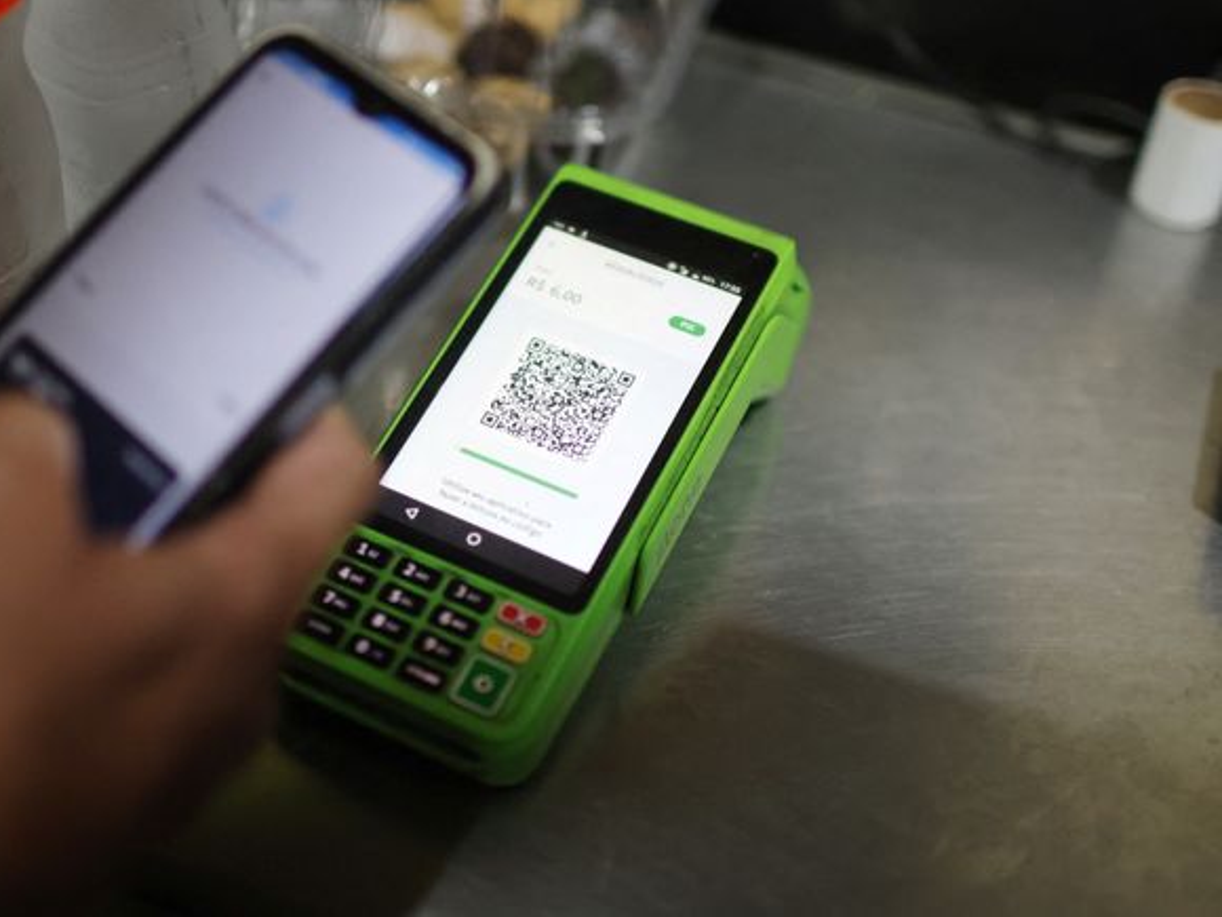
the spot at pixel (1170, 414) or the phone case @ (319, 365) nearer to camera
phone case @ (319, 365)

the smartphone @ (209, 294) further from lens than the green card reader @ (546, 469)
No

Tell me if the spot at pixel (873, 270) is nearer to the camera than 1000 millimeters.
Yes

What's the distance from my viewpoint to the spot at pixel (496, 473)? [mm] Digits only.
561

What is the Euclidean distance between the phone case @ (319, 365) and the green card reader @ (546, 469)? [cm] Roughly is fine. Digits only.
11

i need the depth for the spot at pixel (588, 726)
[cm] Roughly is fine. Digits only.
54

